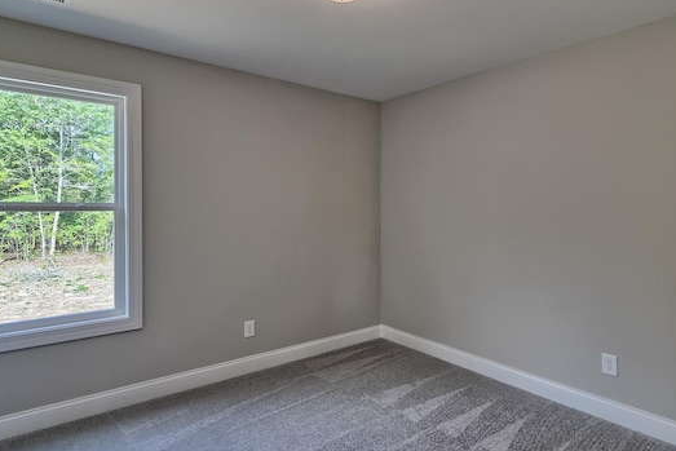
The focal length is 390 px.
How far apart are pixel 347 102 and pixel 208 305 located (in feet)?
7.45

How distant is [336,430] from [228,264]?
1.49 m

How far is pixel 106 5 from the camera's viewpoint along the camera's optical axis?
7.20 feet

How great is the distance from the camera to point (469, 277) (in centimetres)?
325

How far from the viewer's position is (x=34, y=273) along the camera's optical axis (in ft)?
7.98

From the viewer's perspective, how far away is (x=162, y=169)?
281cm

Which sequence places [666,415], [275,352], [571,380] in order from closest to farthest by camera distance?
1. [666,415]
2. [571,380]
3. [275,352]

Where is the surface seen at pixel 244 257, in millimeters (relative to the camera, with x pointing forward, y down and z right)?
(3181, 269, -760)

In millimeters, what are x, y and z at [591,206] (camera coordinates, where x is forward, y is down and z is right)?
(2532, -124, 1663)

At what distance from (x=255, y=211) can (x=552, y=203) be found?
2257mm

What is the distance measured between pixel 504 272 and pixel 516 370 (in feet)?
2.46

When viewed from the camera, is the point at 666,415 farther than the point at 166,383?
No

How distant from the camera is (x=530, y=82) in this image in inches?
112

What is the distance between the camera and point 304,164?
11.6ft

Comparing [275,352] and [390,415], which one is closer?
[390,415]

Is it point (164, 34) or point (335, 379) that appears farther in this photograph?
point (335, 379)

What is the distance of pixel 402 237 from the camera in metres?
3.86

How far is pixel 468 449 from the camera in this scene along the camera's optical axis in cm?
212

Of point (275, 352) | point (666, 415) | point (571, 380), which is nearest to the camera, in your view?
point (666, 415)

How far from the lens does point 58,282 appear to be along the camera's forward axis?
252 centimetres

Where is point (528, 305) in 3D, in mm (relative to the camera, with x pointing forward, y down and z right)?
(2857, 601, 1420)

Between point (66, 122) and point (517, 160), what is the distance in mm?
3118

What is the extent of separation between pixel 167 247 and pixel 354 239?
69.7 inches
